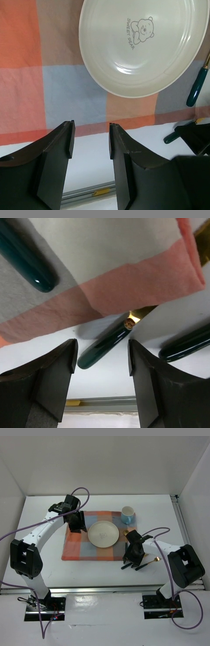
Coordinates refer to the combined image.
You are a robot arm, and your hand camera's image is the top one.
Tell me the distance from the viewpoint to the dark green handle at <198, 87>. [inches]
I'd say 14.0 inches.
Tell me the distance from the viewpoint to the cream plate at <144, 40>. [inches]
I'd say 11.0 inches.
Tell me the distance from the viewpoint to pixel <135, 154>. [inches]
I'd say 3.2 inches.
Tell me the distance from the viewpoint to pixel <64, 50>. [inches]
I'd say 9.7 inches.
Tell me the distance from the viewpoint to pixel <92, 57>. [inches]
I'd say 10.3 inches.
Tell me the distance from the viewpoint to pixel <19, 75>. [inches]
I'd say 9.5 inches.
